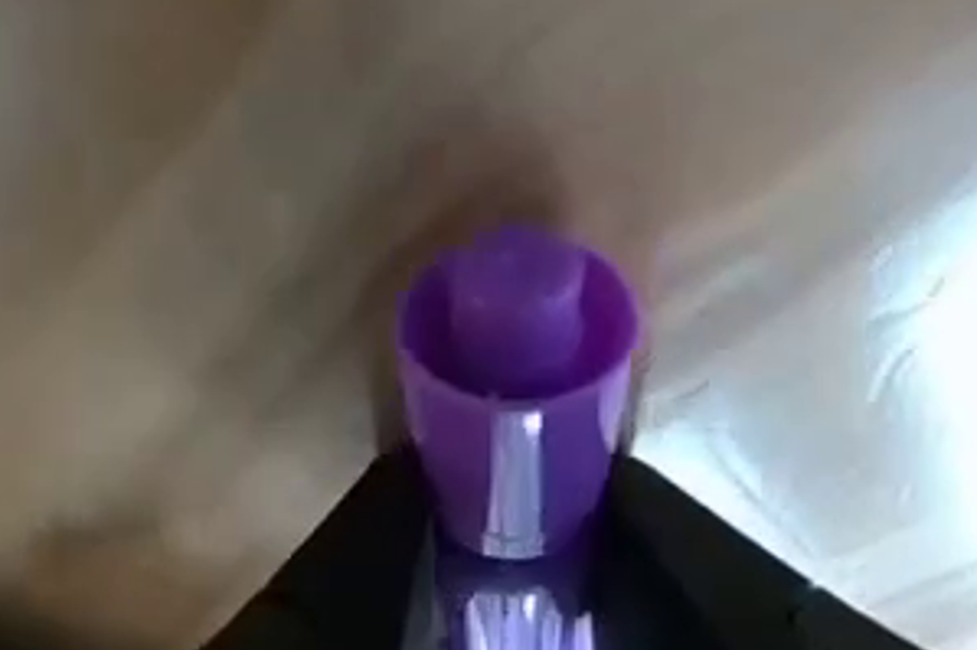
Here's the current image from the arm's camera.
How far should the jaws open to grab the thin purple plastic marker at column 521, row 305?
about 0.7 inches
camera to the thin purple plastic marker at column 521, row 305 distance pls
about 3.2 inches
